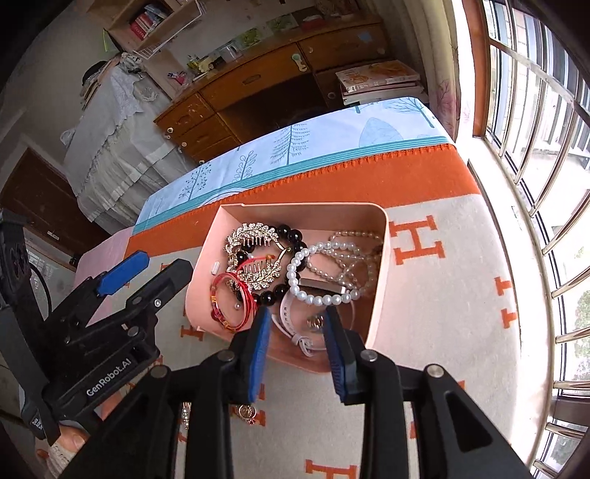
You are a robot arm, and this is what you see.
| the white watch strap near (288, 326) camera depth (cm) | 18 |
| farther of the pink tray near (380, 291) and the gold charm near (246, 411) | gold charm |
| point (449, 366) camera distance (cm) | 13 |
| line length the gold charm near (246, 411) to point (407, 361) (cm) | 15 |
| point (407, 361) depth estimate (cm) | 14 |
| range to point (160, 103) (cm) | 95 |
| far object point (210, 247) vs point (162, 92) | point (162, 92) |
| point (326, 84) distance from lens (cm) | 73 |
